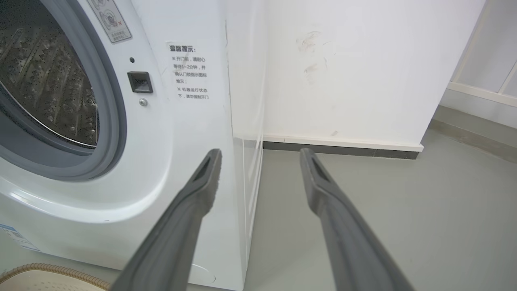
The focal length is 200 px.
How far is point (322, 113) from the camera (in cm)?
82.0
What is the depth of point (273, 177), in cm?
78.7
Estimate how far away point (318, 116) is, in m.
0.830
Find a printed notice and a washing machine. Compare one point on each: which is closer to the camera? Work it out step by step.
Printed notice: pixel (187, 61), depth ≈ 17.3 cm
Washing machine: pixel (133, 74), depth ≈ 20.5 cm
Compare the depths: 17.3 < 20.5
Closer to the camera: printed notice
